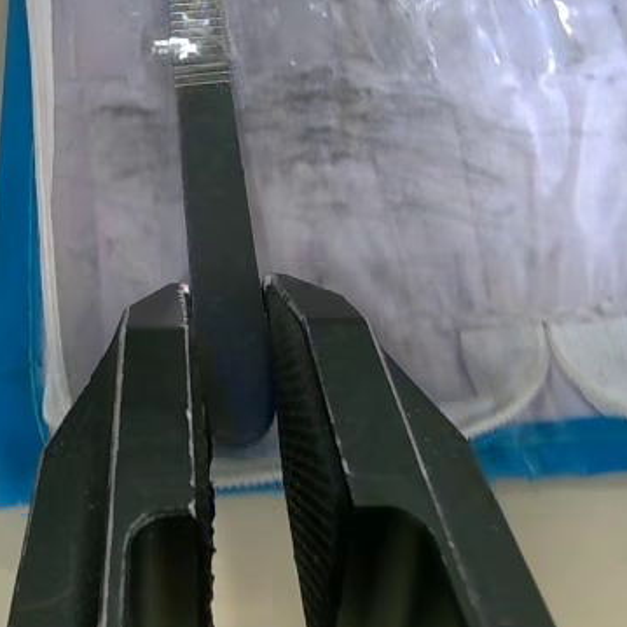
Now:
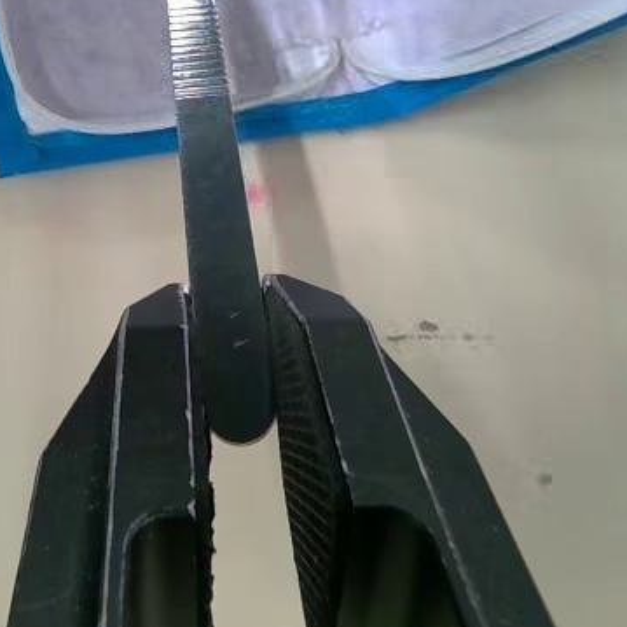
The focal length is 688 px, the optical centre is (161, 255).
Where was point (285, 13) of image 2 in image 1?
[468, 270]
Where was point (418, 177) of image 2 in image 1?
out of view
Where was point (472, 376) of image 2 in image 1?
out of view
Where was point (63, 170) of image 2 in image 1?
hidden
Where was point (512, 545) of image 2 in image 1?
on the gripper
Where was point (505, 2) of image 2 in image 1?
out of view
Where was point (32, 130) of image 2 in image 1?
hidden
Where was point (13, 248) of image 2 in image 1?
out of view
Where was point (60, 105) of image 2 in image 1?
hidden
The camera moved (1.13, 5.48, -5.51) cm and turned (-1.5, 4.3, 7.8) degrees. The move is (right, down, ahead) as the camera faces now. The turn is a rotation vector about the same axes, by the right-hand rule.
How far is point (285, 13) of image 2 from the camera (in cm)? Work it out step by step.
Match in image 1: (468, 270)
Lens distortion: small
Corrected for the turn = (468, 270) rotated by (1.5, -4.3, -7.8) degrees = (406, 215)
Parallax in y = 215 - 13 = 202 px
Pixels from centre = 215 - 255 = -40 px
Depth = (focal length · move down - pixels from centre · move ahead) / parallax = (688 · 5.48 - (-40) · (-5.51)) / 202 = (3770.24 - 220.4) / 202 = 3549.84 / 202 = 17.6 cm
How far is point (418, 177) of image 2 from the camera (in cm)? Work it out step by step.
Match in image 1: out of view, so can't triangulate
Depth ≈ 17.2 cm
